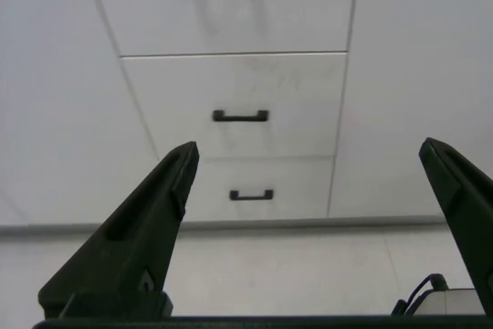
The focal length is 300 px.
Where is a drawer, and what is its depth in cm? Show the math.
Pixel: (288, 85)
Edge pixels: (140, 107), (339, 104)
Size in the image = √((339 - 140)² + (107 - 104)²) = 199 px
Actual size ≈ 37.5 cm
Distance from the camera = focal length · actual size / size in the image = 300 · 37.5 / 199 = 56.5 cm
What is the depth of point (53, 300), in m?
0.064
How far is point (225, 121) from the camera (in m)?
0.561
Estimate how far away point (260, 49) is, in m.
0.496
